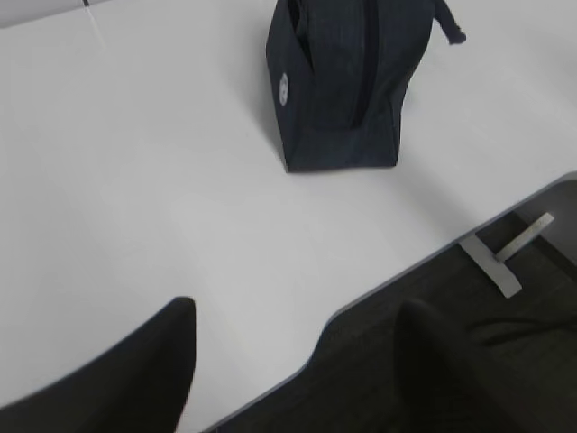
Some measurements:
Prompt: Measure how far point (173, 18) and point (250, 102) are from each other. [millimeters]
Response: 181 mm

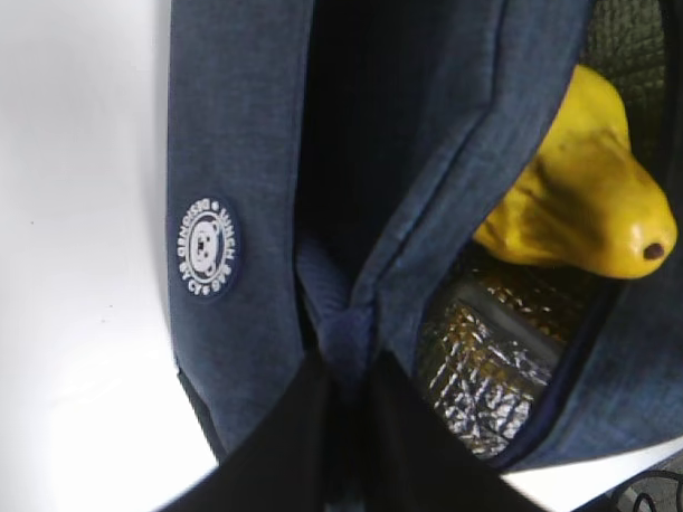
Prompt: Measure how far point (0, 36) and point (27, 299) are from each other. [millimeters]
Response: 118 mm

